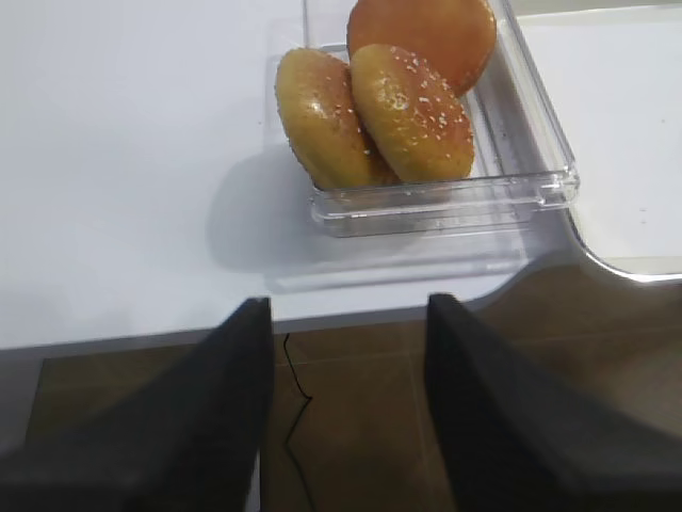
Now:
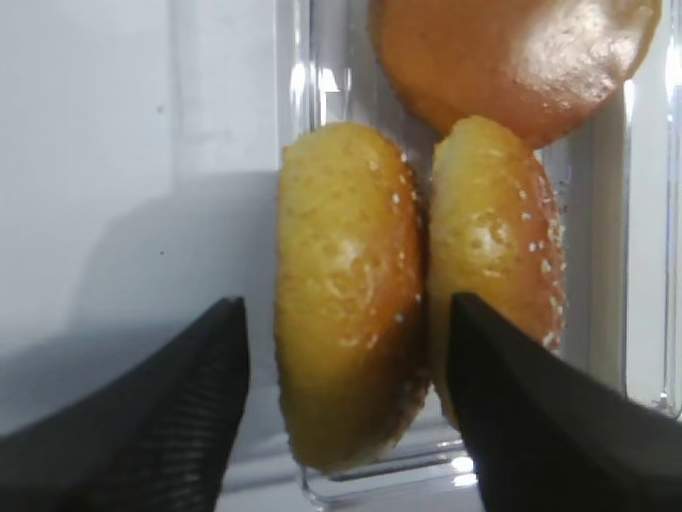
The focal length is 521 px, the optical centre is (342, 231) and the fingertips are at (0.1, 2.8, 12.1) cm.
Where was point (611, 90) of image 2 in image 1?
[483, 41]
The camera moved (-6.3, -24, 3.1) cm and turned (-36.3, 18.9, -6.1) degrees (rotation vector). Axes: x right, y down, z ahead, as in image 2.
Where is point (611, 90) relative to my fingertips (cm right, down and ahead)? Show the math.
Match in image 1: (483, 41)
Lens distortion: small
Without the rotation = (483, 41) rotated by (36.3, -18.9, 6.1) degrees = (389, -493)
Parallax in y = -493 − 90 = -583 px
Pixels from centre = -493 − 231 = -724 px
Depth = (focal length × move down − pixels from centre × move ahead) ÷ parallax = (521 × (-24) − (-724) × 3.1) ÷ (-583) = (-12504 − (-2244.4)) ÷ (-583) = -10259.6 ÷ (-583) = 17.6 cm
Right of the camera = (x − centre x) × depth ÷ focal length = (611 − 342) × 17.6 ÷ 521 = 9.1 cm
Down from the camera = (y − centre y) × depth ÷ focal length = (90 − 231) × 17.6 ÷ 521 = -4.8 cm
Offset = (right, down, depth) − fingertips = (9.1, -4.8, 17.6) − (0.1, 2.8, 12.1) = (9.0, -7.6, 5.5) cm
Would the fingertips close on that exact spot? no
